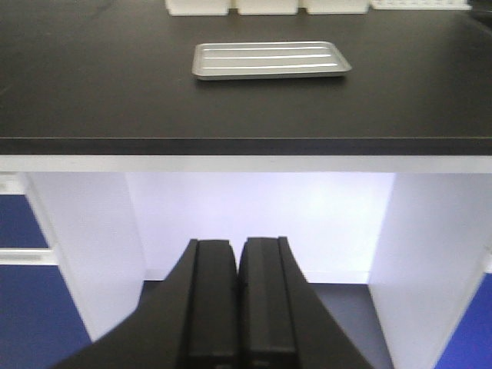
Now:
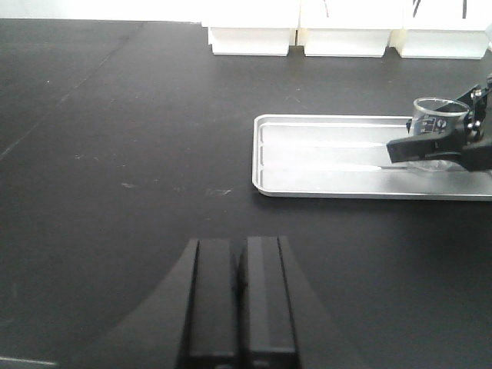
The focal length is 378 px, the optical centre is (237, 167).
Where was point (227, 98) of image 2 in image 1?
[181, 38]
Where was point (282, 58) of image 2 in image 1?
[223, 16]
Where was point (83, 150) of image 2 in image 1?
[82, 65]
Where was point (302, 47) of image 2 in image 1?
[237, 9]
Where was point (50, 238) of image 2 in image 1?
[71, 99]
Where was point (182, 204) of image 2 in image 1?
[150, 85]
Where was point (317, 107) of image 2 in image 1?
[242, 41]
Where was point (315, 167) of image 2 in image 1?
[234, 67]
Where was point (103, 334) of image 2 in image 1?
[109, 128]
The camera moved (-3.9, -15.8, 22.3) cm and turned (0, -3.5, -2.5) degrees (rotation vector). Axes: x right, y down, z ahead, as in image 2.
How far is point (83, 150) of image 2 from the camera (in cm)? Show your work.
In image 1: (82, 65)
Lens distortion: small
Without the rotation = (82, 65) rotated by (0, 3.5, 2.5) degrees = (113, 61)
Parallax in y = 61 - 150 = -89 px
Pixels from centre = 61 - 167 = -106 px
Depth = (focal length * move down - pixels from centre * move ahead) / parallax = (378 * (-15.8) - (-106) * 22.3) / (-89) = (-5972.4 - (-2363.8)) / (-89) = -3608.6 / (-89) = 40.5 cm
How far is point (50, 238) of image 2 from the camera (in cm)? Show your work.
In image 1: (71, 99)
Lens distortion: small
Without the rotation = (71, 99) rotated by (0, 3.5, 2.5) degrees = (101, 94)
Parallax in y = 94 - 238 = -144 px
Pixels from centre = 94 - 167 = -73 px
Depth = (focal length * move down - pixels from centre * move ahead) / parallax = (378 * (-15.8) - (-73) * 22.3) / (-144) = (-5972.4 - (-1627.9)) / (-144) = -4344.5 / (-144) = 30.2 cm
